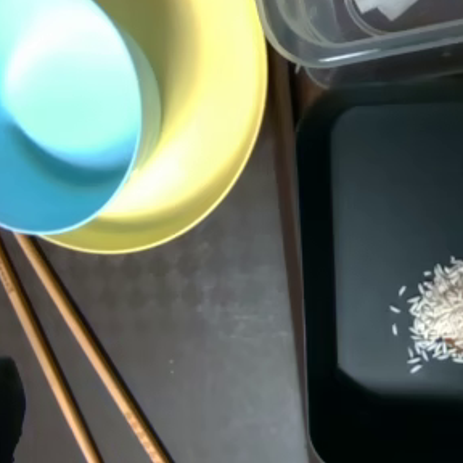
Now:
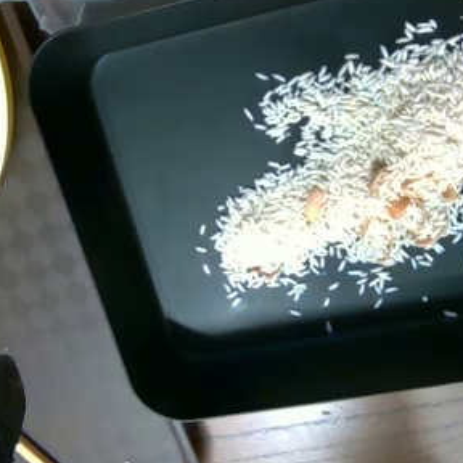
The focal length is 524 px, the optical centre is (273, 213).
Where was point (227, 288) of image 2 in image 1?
[410, 353]
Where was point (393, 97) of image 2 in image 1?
out of view
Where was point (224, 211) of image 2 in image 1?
[429, 277]
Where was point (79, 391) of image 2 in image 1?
[230, 419]
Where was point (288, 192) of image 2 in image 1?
out of view
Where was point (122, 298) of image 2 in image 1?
[316, 342]
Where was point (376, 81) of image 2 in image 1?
out of view
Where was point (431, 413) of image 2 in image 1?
out of view
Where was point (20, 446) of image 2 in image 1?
[158, 458]
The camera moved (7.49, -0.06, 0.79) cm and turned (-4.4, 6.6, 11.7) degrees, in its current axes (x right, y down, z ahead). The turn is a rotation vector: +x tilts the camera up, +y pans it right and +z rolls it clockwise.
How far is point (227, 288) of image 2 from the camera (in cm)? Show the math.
Match in image 1: (410, 353)
Lens distortion: small
Corrected for the turn = (410, 353) rotated by (4.4, -6.6, -11.7) degrees = (366, 285)
Parallax in x = 366 - 227 = 139 px
Pixels from centre = 366 - 273 = 93 px
Depth = (focal length · move right - pixels from centre · move ahead) / parallax = (524 · 7.49 - 93 · 0.79) / 139 = (3924.76 - 73.47) / 139 = 3851.29 / 139 = 27.7 cm
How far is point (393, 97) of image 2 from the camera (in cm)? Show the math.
Match in image 1: out of view, so can't triangulate
Depth ≈ 23.6 cm
